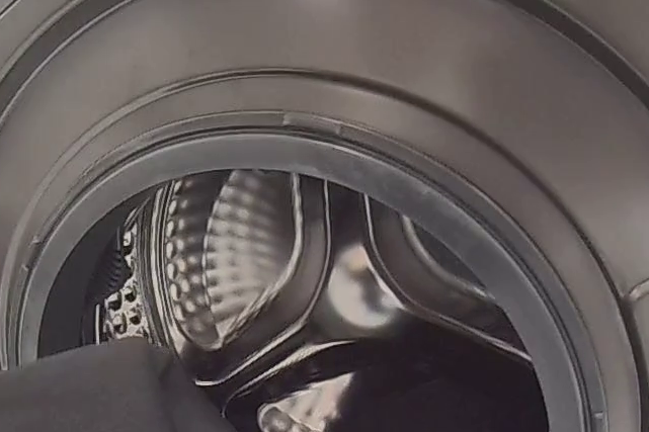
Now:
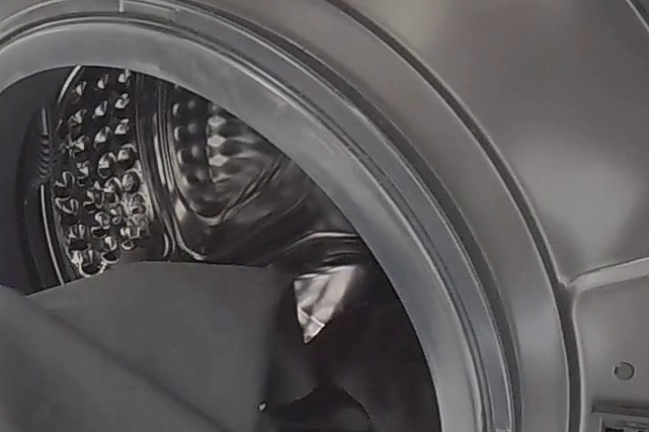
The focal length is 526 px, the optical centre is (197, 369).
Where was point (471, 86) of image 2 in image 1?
[553, 171]
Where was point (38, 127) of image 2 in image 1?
[119, 242]
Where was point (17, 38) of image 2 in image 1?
[155, 148]
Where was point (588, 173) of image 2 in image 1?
[632, 216]
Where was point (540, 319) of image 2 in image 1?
[611, 324]
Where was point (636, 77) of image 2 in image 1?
out of view
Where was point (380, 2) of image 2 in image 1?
[491, 119]
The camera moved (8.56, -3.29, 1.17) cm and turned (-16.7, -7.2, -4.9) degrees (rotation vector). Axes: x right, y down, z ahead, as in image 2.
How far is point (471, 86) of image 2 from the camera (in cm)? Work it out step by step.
In image 1: (553, 171)
Lens distortion: too large to triangulate
Estimated depth ≈ 10.0 cm
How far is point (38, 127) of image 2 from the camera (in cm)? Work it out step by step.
In image 1: (119, 242)
Lens distortion: too large to triangulate
Estimated depth ≈ 26.1 cm
